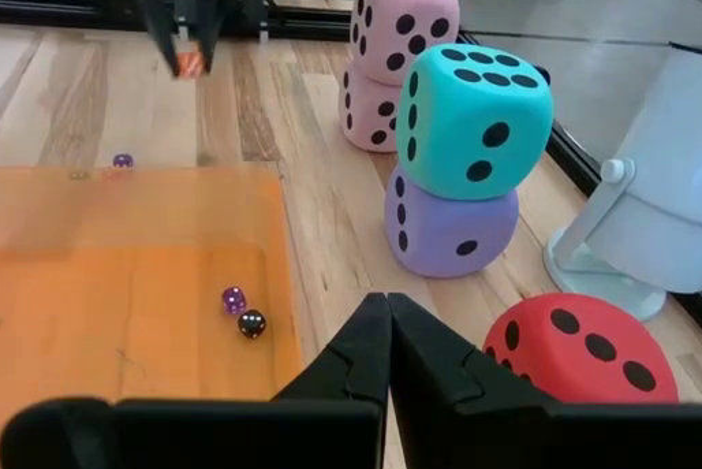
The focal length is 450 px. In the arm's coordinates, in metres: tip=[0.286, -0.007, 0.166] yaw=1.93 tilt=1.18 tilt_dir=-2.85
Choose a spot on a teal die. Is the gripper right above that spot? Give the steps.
Teal die: at (475, 103)
Going straight down, the gripper lands: below the picture
Error right in the picture ≈ 0.070 m
Error up in the picture ≈ 0.172 m
Picture right, in the arm's axes = (cos(yaw), sin(yaw)) = (cos(1.93), sin(1.93)) = (-0.352, 0.936)
Picture up, in the arm's axes = (-sin(yaw), cos(yaw)) = (-0.936, -0.352)
Move = error right × picture right + error up × picture up = 0.070 × (-0.352, 0.936) + 0.172 × (-0.936, -0.352) = (-0.186, 0.005) m
Target = tip + move = (0.286, -0.007) + (-0.186, 0.005) = (0.100, -0.002) m
Distance to move = √((-0.186)² + 0.005²) = 0.186 m
Lined up (within 0.02 m)? 0.186 ≥ 0.02, so no
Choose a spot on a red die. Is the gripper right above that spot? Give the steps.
Red die: at (564, 339)
Going straight down, the gripper lands: below the picture
Error right in the picture ≈ 0.125 m
Error up in the picture ≈ 0.069 m
Picture right, in the arm's axes = (cos(yaw), sin(yaw)) = (cos(1.93), sin(1.93)) = (-0.352, 0.936)
Picture up, in the arm's axes = (-sin(yaw), cos(yaw)) = (-0.936, -0.352)
Move = error right × picture right + error up × picture up = 0.125 × (-0.352, 0.936) + 0.069 × (-0.936, -0.352) = (-0.109, 0.093) m
Target = tip + move = (0.286, -0.007) + (-0.109, 0.093) = (0.177, 0.086) m
Distance to move = √((-0.109)² + 0.093²) = 0.143 m
Lined up (within 0.02 m)? 0.143 ≥ 0.02, so no
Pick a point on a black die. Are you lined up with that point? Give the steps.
Black die: at (251, 320)
Going straight down, the gripper lands: below the picture
Error right in the picture ≈ -0.049 m
Error up in the picture ≈ 0.109 m
Picture right, in the arm's axes = (cos(yaw), sin(yaw)) = (cos(1.93), sin(1.93)) = (-0.352, 0.936)
Picture up, in the arm's axes = (-sin(yaw), cos(yaw)) = (-0.936, -0.352)
Move = error right × picture right + error up × picture up = -0.049 × (-0.352, 0.936) + 0.109 × (-0.936, -0.352) = (-0.085, -0.084) m
Target = tip + move = (0.286, -0.007) + (-0.085, -0.084) = (0.201, -0.091) m
Distance to move = √((-0.085)² + (-0.084)²) = 0.120 m
Lined up (within 0.02 m)? 0.120 ≥ 0.02, so no
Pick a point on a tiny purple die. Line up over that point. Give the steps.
Tiny purple die: at (232, 294)
Going straight down, the gripper lands: below the picture
Error right in the picture ≈ -0.065 m
Error up in the picture ≈ 0.130 m
Picture right, in the arm's axes = (cos(yaw), sin(yaw)) = (cos(1.93), sin(1.93)) = (-0.352, 0.936)
Picture up, in the arm's axes = (-sin(yaw), cos(yaw)) = (-0.936, -0.352)
Move = error right × picture right + error up × picture up = -0.065 × (-0.352, 0.936) + 0.130 × (-0.936, -0.352) = (-0.099, -0.107) m
Target = tip + move = (0.286, -0.007) + (-0.099, -0.107) = (0.187, -0.114) m
Distance to move = √((-0.099)² + (-0.107)²) = 0.146 m
Lined up already (within 0.02 m)? 0.146 ≥ 0.02, so no
